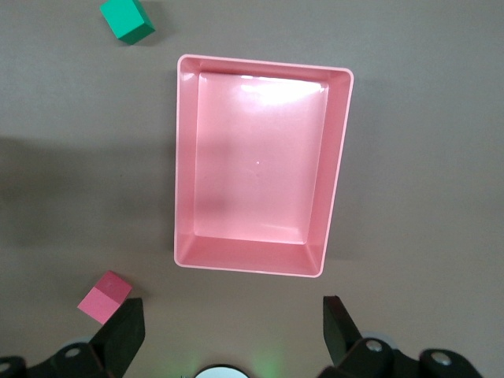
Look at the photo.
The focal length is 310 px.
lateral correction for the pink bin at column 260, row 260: Right
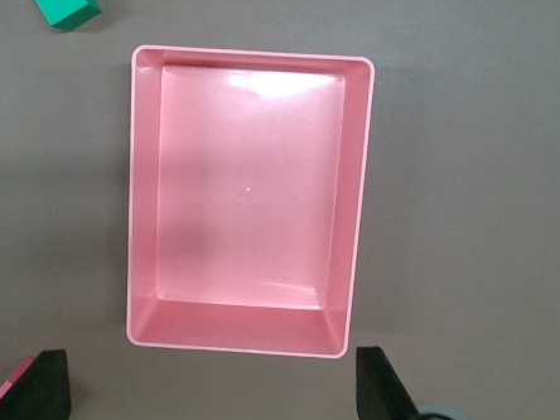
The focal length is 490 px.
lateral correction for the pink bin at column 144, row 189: Left
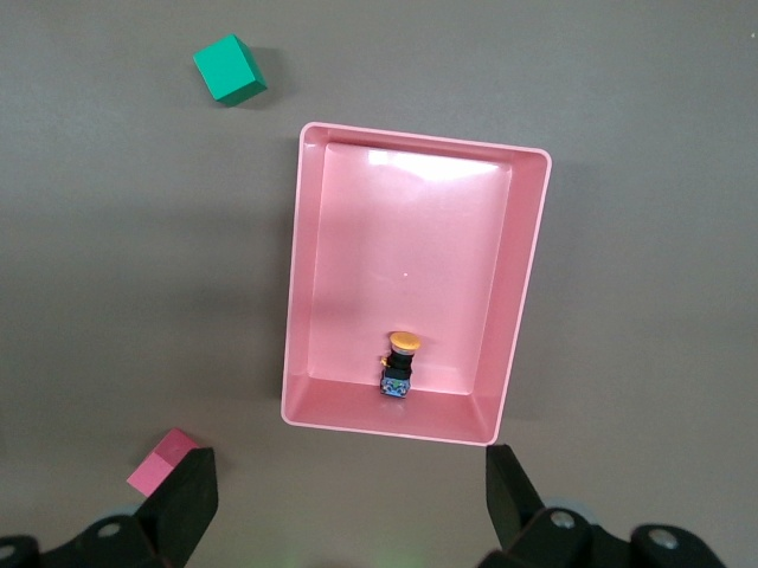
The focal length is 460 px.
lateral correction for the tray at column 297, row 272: Left
